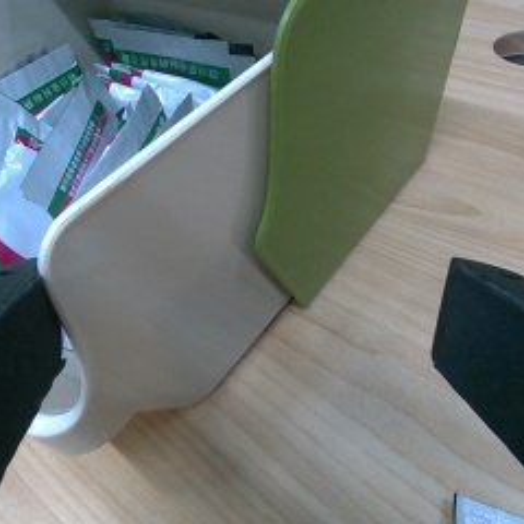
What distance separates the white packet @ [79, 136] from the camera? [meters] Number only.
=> 0.173
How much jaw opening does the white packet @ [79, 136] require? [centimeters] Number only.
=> 1.8
